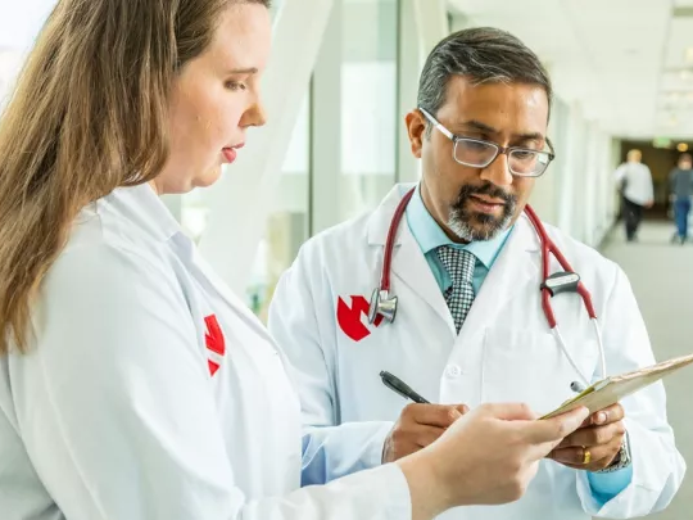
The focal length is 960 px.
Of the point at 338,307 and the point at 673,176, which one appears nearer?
the point at 338,307

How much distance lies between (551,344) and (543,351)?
0.06 ft

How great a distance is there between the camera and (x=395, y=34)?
6.15 metres

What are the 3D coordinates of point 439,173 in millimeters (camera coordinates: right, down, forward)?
(183, -169, 1892)

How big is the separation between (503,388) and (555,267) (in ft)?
0.88

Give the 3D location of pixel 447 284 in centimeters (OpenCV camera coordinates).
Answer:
(20, 5, 189)

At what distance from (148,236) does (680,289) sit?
11.4 m

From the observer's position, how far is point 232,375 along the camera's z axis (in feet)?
3.65

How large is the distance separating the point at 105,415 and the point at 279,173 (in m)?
2.24

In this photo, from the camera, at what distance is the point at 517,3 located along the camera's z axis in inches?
262

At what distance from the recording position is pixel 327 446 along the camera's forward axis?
1.53 m

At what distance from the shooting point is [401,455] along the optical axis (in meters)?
1.46

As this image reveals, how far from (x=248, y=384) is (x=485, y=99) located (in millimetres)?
914

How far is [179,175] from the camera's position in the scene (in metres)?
1.10

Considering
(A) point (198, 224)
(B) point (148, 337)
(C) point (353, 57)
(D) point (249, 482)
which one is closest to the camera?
(B) point (148, 337)

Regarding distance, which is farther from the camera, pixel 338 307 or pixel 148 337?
pixel 338 307

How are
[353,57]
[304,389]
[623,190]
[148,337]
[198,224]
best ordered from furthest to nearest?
[623,190] → [353,57] → [198,224] → [304,389] → [148,337]

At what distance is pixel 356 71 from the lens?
209 inches

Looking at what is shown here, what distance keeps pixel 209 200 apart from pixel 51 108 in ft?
6.91

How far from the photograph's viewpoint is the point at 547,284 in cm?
177

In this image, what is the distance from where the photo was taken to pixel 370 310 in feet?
6.02

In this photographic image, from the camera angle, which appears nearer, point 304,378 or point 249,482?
point 249,482

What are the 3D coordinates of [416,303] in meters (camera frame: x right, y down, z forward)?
(0.13, 0.08, 1.83)
